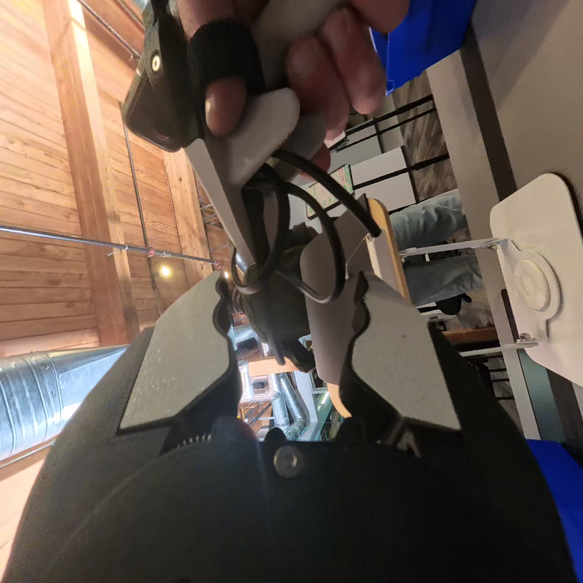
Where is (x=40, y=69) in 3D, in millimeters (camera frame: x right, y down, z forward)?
(-2430, -2148, 2366)

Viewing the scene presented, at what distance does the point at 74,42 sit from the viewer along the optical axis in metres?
2.360

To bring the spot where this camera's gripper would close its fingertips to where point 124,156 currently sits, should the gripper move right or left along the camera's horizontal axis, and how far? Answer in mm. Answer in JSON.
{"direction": "left", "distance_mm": 2064}

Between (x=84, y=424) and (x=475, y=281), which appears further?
(x=475, y=281)

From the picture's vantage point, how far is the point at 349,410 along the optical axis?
75 millimetres

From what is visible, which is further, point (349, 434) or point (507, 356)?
point (507, 356)

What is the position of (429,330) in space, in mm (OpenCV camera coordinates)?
(49, 14, 86)

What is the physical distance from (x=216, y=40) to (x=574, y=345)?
404 mm

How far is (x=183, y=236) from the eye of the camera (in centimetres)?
352.0

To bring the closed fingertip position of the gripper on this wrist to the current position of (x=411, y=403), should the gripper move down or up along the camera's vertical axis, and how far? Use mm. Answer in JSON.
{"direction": "down", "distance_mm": 39}

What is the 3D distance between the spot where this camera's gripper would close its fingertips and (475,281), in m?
1.101

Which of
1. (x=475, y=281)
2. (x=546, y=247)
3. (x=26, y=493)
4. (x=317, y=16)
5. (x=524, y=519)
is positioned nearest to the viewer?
(x=524, y=519)

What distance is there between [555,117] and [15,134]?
3.386 metres

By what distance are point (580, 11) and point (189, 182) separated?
12.895ft

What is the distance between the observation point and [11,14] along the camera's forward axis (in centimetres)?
225.2

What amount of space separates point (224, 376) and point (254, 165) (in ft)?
0.316

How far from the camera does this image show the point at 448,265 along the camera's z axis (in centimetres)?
97.3

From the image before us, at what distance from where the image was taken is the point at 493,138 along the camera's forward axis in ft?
1.060

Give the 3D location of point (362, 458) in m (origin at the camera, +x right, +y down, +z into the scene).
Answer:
(0.014, 0.034, 0.049)

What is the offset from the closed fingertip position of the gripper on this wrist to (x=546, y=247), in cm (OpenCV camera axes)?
(27.8, -3.7, 12.5)

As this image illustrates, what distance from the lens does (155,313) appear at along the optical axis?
2.931 m

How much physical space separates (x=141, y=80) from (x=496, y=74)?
0.377 metres

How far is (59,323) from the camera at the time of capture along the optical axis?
6.784 ft

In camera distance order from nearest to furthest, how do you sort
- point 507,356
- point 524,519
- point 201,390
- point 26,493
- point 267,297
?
point 524,519, point 201,390, point 507,356, point 267,297, point 26,493

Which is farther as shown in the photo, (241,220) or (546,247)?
(546,247)

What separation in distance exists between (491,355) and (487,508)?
273.6cm

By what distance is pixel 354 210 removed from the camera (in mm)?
117
